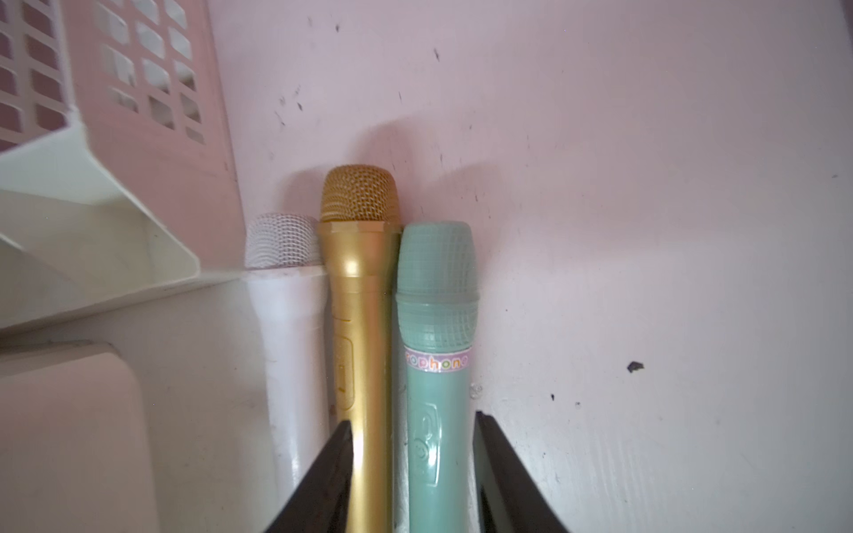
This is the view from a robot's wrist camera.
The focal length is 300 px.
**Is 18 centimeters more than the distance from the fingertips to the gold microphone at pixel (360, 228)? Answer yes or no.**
yes

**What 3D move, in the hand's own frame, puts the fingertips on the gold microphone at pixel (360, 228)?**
2.8 centimeters left, then 3.8 centimeters up, then 7.6 centimeters forward

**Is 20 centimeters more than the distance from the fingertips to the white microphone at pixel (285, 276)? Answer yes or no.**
yes

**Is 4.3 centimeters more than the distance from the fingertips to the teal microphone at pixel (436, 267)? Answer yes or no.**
no

